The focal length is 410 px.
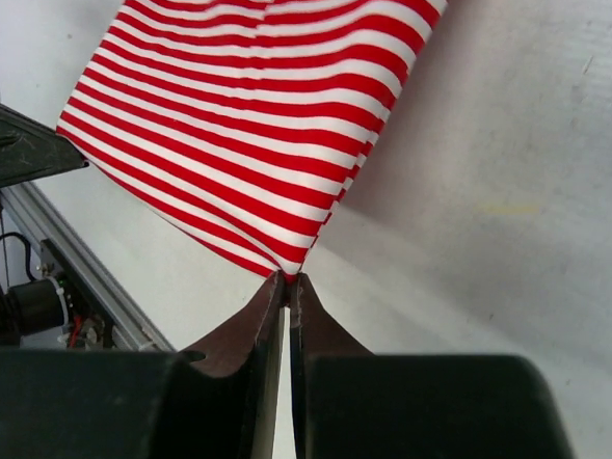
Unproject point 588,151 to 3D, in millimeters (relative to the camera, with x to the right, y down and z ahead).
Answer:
(95, -26, 135)

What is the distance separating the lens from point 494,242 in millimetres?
160

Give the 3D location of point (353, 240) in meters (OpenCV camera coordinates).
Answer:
(0.024, 0.006, 0.207)

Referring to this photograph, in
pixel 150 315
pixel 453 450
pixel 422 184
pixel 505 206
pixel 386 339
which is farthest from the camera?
pixel 150 315

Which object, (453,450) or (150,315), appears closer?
(453,450)

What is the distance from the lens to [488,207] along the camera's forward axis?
16.0cm

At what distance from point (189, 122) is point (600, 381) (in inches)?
7.76

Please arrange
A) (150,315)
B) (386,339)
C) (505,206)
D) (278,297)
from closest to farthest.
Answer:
(278,297)
(505,206)
(386,339)
(150,315)

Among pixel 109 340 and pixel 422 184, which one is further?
pixel 109 340

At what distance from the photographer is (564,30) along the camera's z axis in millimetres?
134

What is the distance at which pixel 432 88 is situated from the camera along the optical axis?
0.548ft

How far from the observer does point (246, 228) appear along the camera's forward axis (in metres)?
0.159

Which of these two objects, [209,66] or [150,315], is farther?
[150,315]

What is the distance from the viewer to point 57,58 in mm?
421

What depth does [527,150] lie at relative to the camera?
147 mm

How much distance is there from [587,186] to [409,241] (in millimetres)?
72

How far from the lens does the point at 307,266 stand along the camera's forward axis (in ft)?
0.760

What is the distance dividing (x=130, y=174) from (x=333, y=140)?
4.46 inches

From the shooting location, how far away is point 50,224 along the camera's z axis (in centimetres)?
53.8

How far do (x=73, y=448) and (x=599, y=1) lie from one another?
0.171 m

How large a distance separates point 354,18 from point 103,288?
42.2 cm

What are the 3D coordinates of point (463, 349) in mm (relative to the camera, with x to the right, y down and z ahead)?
(69, 53, 176)

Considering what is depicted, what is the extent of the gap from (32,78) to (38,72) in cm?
2.8
